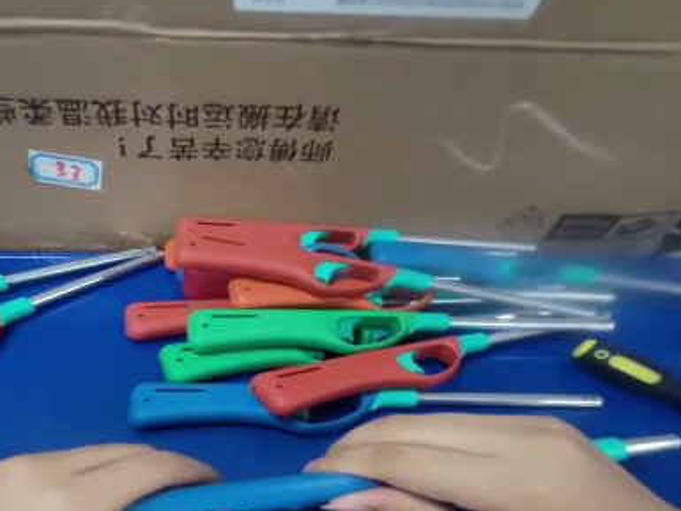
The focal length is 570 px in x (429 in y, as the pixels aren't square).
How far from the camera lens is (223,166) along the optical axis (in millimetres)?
382

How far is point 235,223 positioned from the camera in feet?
1.33

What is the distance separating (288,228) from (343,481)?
0.849 ft

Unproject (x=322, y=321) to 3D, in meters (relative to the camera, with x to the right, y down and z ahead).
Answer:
(-0.010, 0.048, 0.329)

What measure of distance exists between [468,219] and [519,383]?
171mm

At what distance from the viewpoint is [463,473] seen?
0.583ft

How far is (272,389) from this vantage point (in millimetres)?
272

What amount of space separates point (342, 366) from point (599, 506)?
151mm

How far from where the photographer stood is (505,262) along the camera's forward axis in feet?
1.44

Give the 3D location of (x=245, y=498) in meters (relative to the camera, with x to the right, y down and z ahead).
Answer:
(-0.032, 0.116, 0.186)

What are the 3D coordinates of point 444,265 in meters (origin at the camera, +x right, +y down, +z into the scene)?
(0.069, 0.011, 0.423)

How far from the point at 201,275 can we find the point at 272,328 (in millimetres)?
79

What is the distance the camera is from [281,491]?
0.627ft

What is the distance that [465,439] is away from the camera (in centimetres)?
19.5

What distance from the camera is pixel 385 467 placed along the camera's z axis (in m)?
0.19

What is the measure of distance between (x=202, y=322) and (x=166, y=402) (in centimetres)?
6.6

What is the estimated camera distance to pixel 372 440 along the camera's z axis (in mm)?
203
